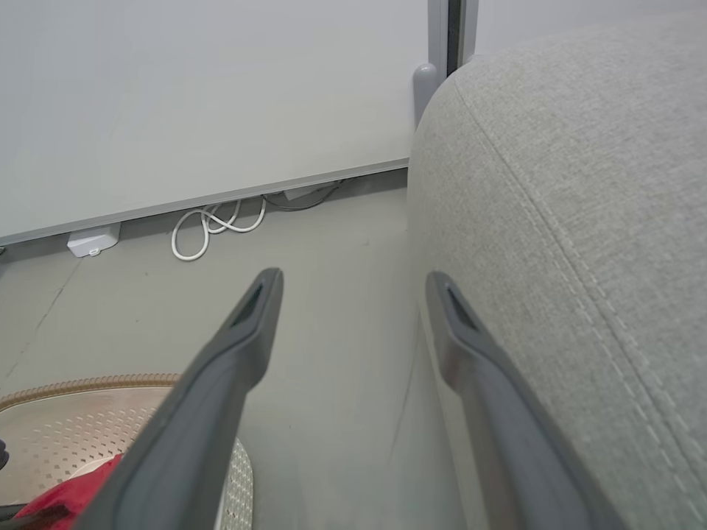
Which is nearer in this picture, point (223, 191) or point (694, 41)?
point (694, 41)

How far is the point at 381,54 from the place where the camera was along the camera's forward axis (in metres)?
0.545

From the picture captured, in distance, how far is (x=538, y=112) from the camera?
20.2cm

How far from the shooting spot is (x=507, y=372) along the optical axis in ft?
0.233

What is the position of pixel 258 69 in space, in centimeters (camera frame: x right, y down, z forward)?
(-14.5, -29.8, 54.2)

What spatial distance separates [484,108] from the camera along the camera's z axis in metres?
0.238

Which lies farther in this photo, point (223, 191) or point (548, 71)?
point (223, 191)

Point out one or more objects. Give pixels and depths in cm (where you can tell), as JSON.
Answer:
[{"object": "seat", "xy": [662, 258], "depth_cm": 12.1}, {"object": "coiled white cable", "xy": [213, 228]}]

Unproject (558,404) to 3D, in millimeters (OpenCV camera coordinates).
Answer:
(74, 50, 127)

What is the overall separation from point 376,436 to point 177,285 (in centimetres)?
44.3

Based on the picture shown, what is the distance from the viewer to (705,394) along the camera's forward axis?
3.76 inches

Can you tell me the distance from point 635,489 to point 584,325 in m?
0.052

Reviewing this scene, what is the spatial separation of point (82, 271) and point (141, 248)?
0.122 metres

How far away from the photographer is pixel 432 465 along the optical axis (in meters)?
0.399

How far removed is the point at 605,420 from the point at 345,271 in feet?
1.688

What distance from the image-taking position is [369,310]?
1.819 ft

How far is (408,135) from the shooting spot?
0.647 metres

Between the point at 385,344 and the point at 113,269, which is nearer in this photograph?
the point at 385,344
